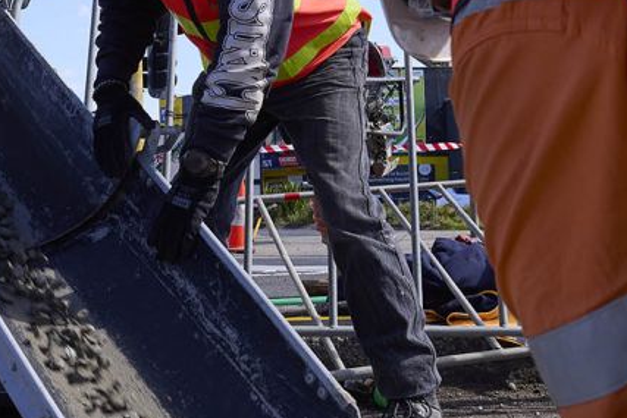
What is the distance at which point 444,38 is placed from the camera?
6.75 feet

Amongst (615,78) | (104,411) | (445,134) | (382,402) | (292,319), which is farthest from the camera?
(445,134)

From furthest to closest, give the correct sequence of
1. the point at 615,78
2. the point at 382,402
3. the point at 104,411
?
the point at 382,402, the point at 104,411, the point at 615,78

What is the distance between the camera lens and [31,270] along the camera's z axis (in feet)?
12.3

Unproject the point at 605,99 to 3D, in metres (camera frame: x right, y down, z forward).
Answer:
(0.30, -0.11, 1.17)

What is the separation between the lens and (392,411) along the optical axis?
350 centimetres

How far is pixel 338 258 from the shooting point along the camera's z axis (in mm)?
3546

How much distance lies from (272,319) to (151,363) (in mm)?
411

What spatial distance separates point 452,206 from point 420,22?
2972mm

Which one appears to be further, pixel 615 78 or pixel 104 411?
pixel 104 411

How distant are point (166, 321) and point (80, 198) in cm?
69

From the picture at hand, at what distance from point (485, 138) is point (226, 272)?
2.34 metres

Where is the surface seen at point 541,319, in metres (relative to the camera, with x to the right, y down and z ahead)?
(0.25, 0.12, 1.30)

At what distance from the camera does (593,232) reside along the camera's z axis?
1222 millimetres

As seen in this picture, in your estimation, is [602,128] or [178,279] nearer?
[602,128]

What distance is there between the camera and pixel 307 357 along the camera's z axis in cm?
328

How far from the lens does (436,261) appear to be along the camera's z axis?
4.77 m

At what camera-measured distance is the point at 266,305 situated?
3.39m

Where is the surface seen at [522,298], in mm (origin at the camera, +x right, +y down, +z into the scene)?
(237, 101, 1326)

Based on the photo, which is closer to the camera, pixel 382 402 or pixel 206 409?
pixel 206 409

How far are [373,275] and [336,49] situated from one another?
0.77 metres

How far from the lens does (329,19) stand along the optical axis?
3728 mm

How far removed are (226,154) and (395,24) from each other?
4.89 feet
